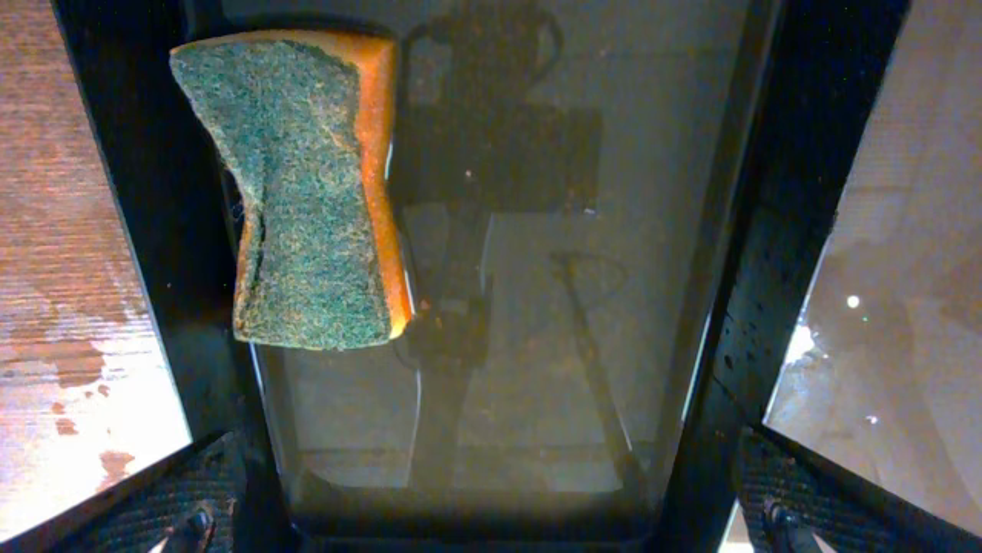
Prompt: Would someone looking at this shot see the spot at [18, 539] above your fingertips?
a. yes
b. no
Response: b

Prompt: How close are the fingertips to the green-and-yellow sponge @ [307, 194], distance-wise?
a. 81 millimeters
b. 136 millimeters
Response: a

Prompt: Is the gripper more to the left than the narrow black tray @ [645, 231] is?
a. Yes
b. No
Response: a

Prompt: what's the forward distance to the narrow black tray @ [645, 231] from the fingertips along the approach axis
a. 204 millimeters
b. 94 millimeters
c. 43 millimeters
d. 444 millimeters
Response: b

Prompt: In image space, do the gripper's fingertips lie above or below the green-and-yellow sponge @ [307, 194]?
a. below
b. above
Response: a

